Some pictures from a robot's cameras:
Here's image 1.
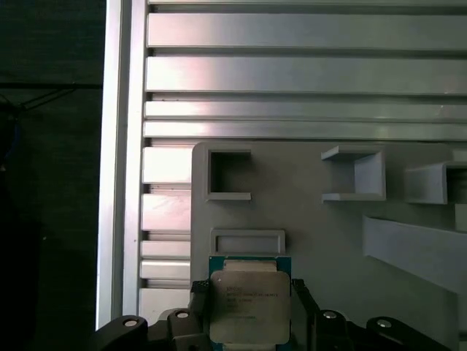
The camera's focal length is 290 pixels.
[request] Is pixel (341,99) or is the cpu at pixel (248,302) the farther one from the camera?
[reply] Pixel (341,99).
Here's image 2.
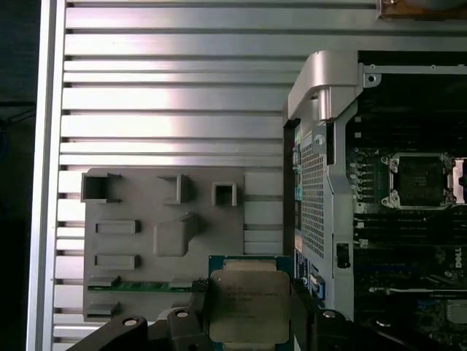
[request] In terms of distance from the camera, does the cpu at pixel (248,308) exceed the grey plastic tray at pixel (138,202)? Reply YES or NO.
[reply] NO.
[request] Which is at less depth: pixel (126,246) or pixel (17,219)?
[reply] Pixel (126,246).
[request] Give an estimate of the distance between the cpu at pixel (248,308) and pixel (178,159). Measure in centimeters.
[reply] 28.6 cm.
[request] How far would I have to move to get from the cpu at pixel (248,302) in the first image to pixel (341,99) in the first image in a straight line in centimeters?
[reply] 18.7 cm.
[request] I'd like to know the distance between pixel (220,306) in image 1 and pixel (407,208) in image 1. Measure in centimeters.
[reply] 17.9 cm.
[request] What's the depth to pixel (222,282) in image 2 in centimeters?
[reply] 15.3 cm.
